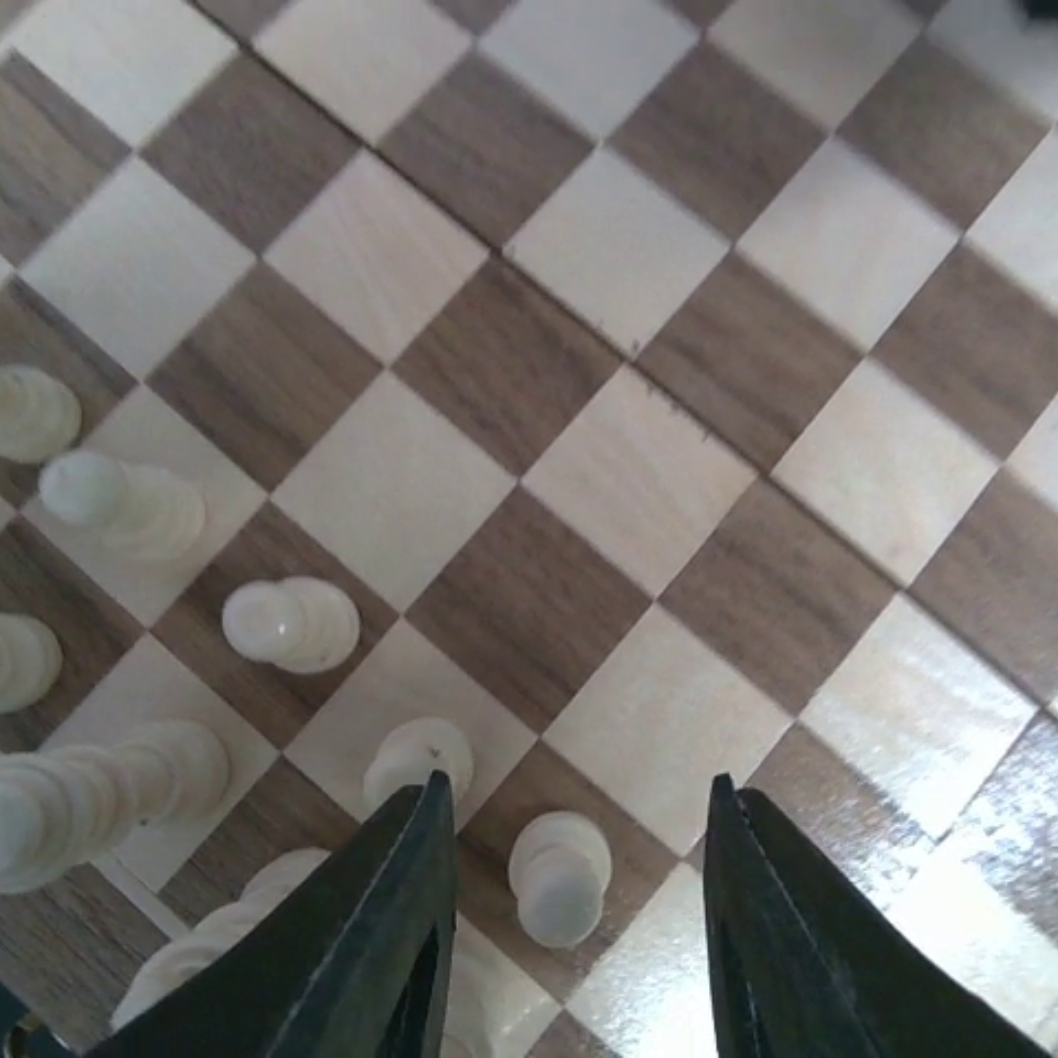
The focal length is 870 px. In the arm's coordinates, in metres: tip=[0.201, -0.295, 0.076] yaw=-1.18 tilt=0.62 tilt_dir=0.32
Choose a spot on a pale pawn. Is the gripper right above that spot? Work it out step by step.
Pale pawn: at (18, 413)
Where the gripper would land: (572, 784)
Error right in the image ≈ -0.089 m
Error up in the image ≈ 0.058 m
Image right, in the arm's axes = (cos(yaw), sin(yaw)) = (cos(-1.18), sin(-1.18)) = (0.381, -0.925)
Image up, in the arm's axes = (-sin(yaw), cos(yaw)) = (0.925, 0.381)
Move = error right * image right + error up * image up = -0.089 * (0.381, -0.925) + 0.058 * (0.925, 0.381) = (0.020, 0.104) m
New position = tip + move = (0.201, -0.295) + (0.020, 0.104) = (0.221, -0.191) m
Distance to move = sqrt(0.020^2 + 0.104^2) = 0.106 m
Lined up (within 0.02 m)? 0.106 >= 0.02, so no
